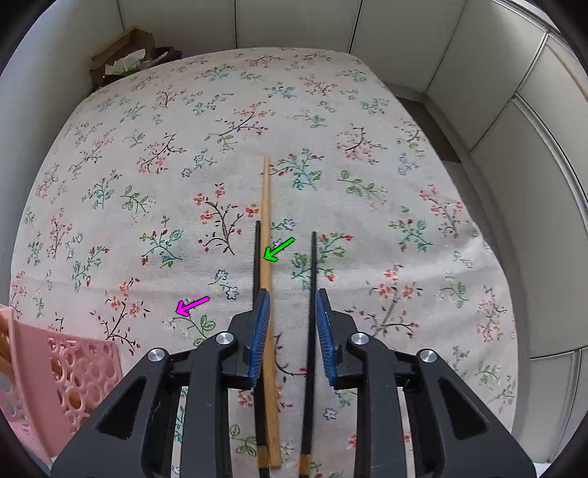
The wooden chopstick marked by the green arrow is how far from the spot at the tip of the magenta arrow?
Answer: 2.9 in
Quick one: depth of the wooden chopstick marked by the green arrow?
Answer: 6.1 in
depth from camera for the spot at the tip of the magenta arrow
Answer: 5.3 in
